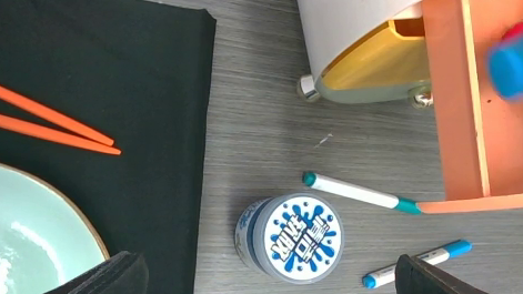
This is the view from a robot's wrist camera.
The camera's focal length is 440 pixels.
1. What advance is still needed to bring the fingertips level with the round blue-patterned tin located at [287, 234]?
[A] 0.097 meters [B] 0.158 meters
A
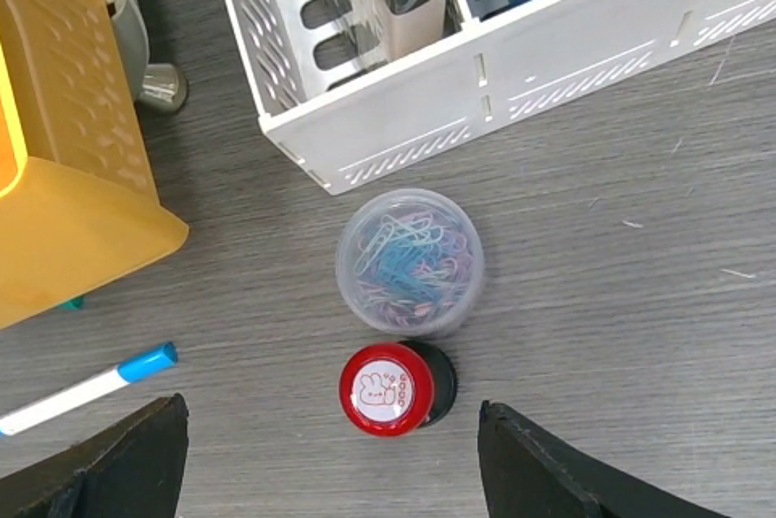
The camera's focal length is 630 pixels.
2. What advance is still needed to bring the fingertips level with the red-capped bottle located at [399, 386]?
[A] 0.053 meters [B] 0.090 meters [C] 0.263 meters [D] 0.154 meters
A
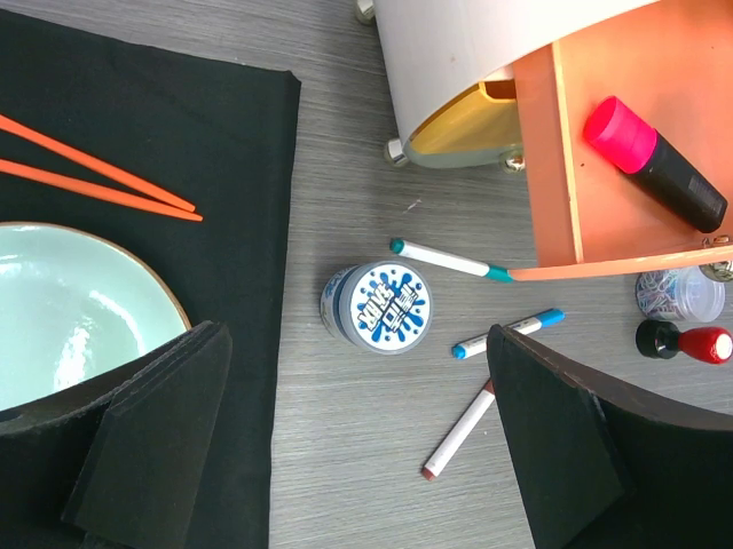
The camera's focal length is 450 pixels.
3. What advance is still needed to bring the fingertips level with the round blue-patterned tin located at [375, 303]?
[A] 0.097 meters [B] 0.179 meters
A
